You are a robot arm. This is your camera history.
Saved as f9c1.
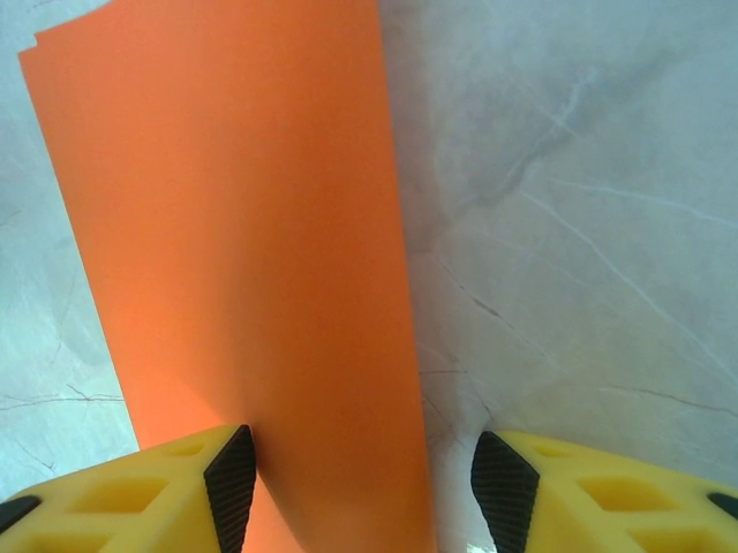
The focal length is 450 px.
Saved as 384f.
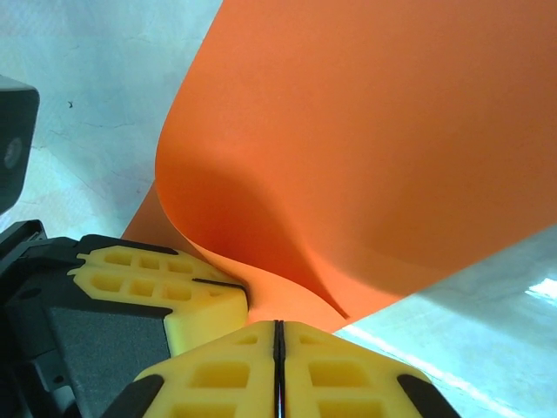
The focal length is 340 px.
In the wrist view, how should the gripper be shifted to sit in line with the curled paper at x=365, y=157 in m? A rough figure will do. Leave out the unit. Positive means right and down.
(0.02, -0.04)
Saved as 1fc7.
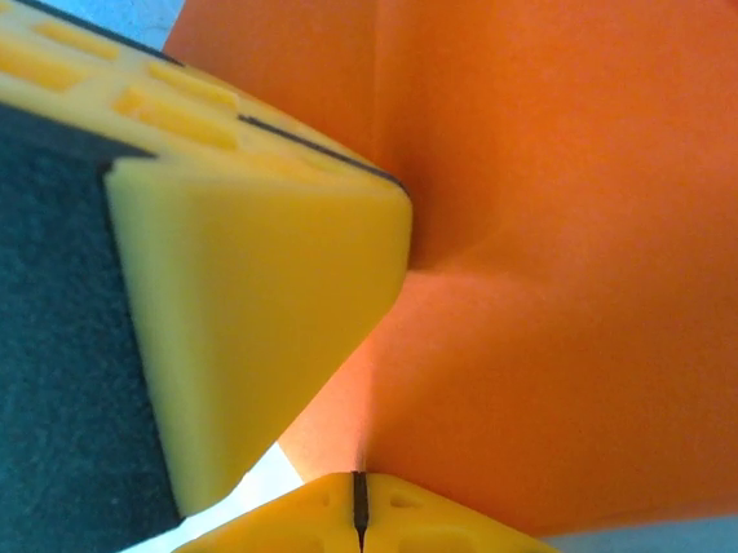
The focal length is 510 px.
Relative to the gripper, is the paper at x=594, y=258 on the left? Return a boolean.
False
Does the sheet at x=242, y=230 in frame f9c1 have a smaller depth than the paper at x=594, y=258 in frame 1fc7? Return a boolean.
False
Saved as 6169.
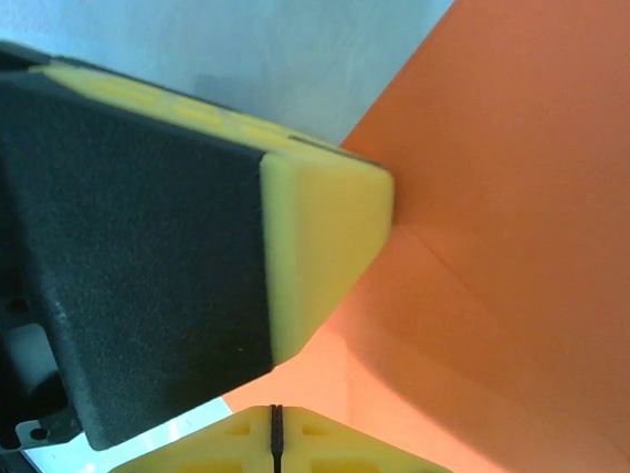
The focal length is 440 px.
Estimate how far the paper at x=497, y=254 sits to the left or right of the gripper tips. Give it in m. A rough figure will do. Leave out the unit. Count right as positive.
0.04
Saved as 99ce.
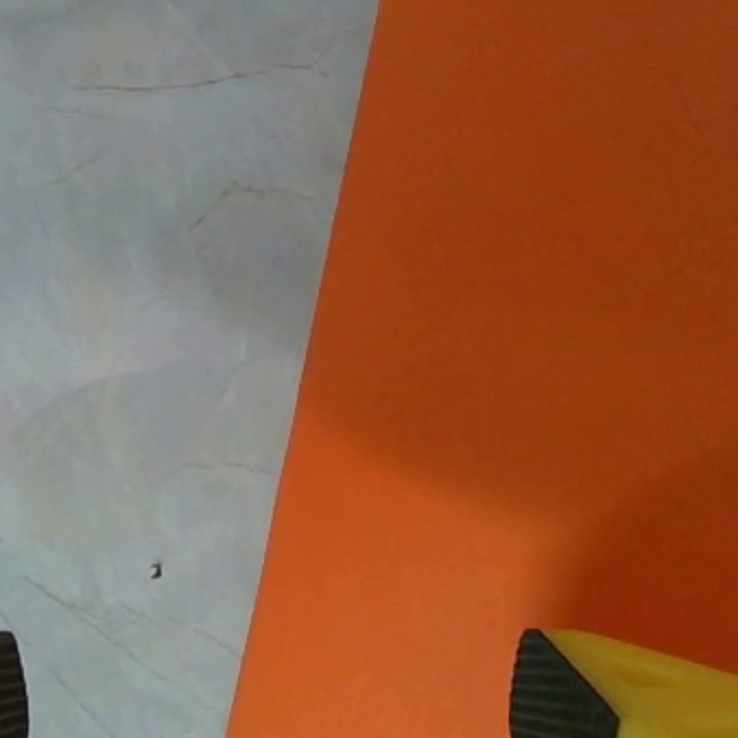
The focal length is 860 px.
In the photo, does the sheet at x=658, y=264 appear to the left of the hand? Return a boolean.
False
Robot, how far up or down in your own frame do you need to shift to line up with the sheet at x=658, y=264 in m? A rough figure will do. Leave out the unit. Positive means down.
-0.04
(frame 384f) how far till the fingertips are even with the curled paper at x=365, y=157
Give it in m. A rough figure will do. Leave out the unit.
0.02
